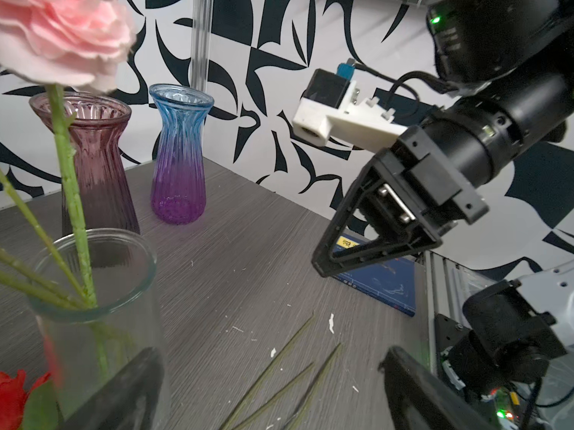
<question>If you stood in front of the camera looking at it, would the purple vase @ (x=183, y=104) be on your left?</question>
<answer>no</answer>
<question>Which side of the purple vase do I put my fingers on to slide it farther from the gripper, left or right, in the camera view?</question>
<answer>right</answer>
